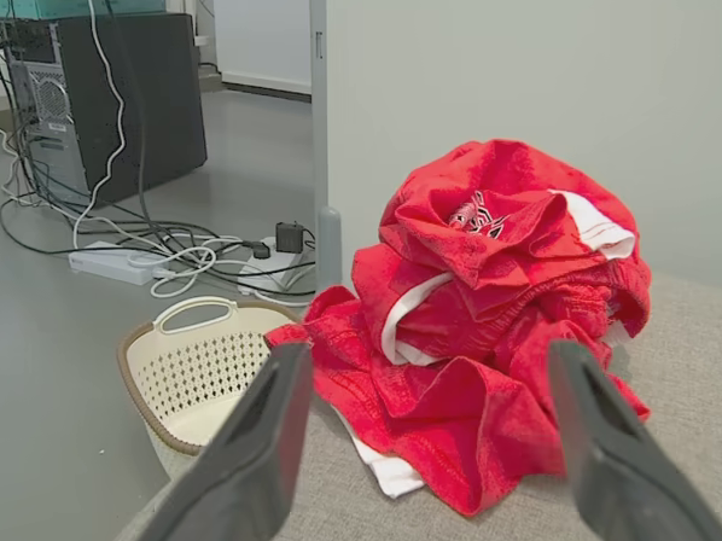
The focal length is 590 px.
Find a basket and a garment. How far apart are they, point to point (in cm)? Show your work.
Basket: pixel (188, 366), depth ≈ 84.2 cm
Garment: pixel (500, 273), depth ≈ 26.4 cm
Offset across the image ≈ 39.8 cm
Depth offset = 84.2 − 26.4 = 57.8 cm
Total distance = √(offset across the image² + depth offset²) = √(39.8² + 57.8²) = 70.2 cm
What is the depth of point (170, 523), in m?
0.07
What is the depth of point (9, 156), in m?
1.51
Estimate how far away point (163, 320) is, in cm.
80.7
